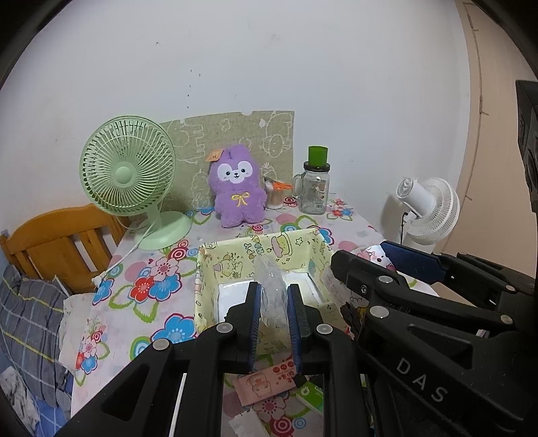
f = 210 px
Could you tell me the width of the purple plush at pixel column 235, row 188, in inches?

5.4

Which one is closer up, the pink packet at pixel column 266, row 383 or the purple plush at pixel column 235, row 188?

pink packet

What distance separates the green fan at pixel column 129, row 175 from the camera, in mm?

311

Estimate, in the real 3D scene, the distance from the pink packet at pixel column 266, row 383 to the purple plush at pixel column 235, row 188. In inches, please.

16.9

